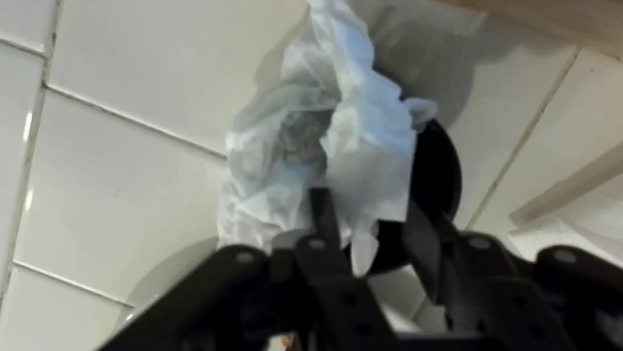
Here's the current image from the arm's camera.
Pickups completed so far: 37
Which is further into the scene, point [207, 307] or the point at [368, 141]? the point at [368, 141]
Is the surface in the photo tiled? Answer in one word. Yes
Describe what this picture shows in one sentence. A dark gripper reaches toward a thin, crumpled white material lying over a round black object on a pale tiled surface.
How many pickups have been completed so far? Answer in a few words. 37 pickups
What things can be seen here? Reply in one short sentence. There is a crumpled white sheet-like item, a round black object, pale tiles and a dark gripper.
